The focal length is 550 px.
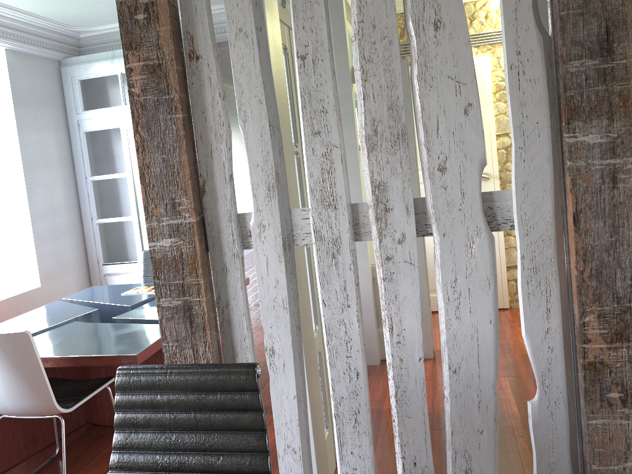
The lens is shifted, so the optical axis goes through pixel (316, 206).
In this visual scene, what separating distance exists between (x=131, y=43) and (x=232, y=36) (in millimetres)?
326

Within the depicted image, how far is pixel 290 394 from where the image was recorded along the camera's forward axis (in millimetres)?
1775

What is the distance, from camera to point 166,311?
1.79m

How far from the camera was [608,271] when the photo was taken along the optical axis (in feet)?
4.88

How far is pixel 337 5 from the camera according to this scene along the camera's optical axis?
3.80 meters

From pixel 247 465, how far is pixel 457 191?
94cm

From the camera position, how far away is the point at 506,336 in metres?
4.31

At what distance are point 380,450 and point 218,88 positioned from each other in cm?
211

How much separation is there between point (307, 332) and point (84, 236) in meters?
4.12

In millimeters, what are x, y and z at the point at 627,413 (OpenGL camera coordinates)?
(866, -574, -1516)

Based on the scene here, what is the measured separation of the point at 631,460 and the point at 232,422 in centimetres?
111

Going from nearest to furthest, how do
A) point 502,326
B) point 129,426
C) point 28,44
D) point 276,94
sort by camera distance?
1. point 129,426
2. point 276,94
3. point 502,326
4. point 28,44

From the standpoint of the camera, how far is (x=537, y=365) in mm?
1598

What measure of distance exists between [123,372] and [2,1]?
3.84 meters

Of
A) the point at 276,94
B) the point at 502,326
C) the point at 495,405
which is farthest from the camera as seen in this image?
the point at 502,326

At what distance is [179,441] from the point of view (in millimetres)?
1468

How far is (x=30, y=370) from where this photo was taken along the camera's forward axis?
2.52m

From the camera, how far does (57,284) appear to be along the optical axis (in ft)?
16.7

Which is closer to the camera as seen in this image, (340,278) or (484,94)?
(340,278)

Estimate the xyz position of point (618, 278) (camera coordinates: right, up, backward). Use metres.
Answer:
(0.82, -0.19, -1.49)

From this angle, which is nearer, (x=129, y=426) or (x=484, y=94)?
(x=129, y=426)

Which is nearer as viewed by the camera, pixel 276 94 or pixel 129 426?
pixel 129 426

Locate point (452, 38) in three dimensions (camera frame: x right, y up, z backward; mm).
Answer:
(387, 477, -1553)
